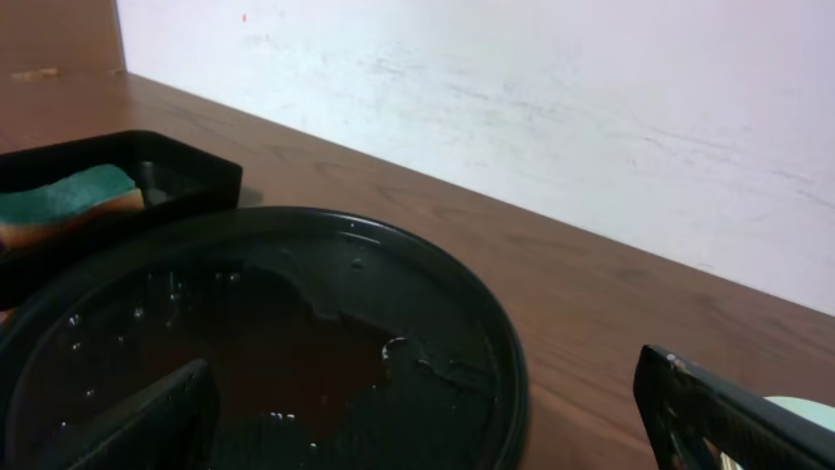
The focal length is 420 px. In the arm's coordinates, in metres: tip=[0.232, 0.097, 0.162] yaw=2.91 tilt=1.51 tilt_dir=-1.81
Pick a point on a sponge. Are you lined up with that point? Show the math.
Sponge: at (47, 210)
Going straight down, the gripper lands: below the image
Gap right in the image ≈ -0.310 m
Gap up in the image ≈ 0.270 m
Image right, in the arm's axes = (cos(yaw), sin(yaw)) = (cos(2.91), sin(2.91)) = (-0.973, 0.230)
Image up, in the arm's axes = (-sin(yaw), cos(yaw)) = (-0.230, -0.973)
Move = gap right · image right + gap up · image up = -0.310 · (-0.973, 0.230) + 0.270 · (-0.230, -0.973) = (0.240, -0.334) m
Goal = tip + move = (0.232, 0.097) + (0.240, -0.334) = (0.472, -0.237) m
Distance to move = √(0.240² + (-0.334)²) = 0.411 m
Lined up (within 0.02 m)? 0.411 ≥ 0.02, so no
